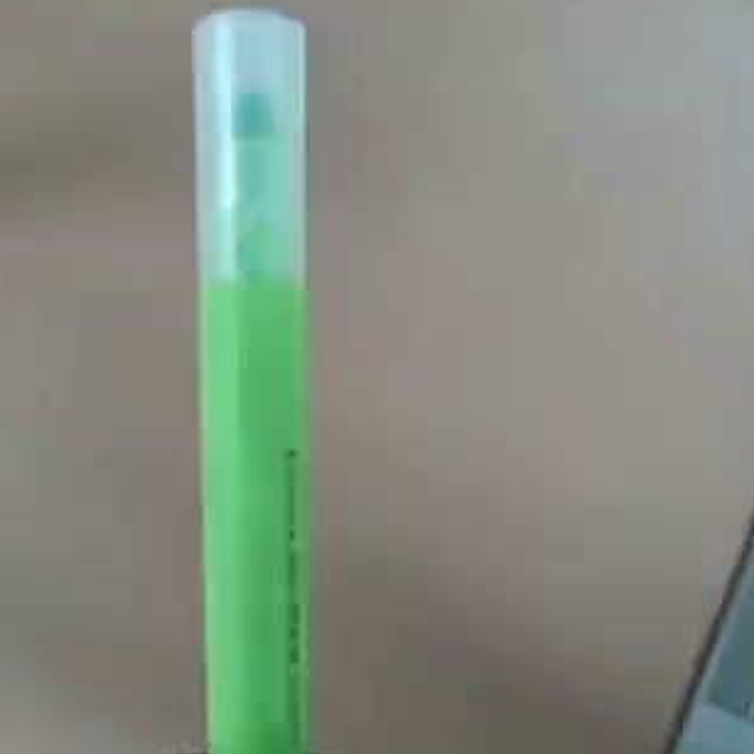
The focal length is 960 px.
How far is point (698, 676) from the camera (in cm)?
52.3
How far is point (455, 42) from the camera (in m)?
0.56
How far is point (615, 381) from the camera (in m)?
0.54
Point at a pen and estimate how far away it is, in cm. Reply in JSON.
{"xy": [256, 489], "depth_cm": 13.6}
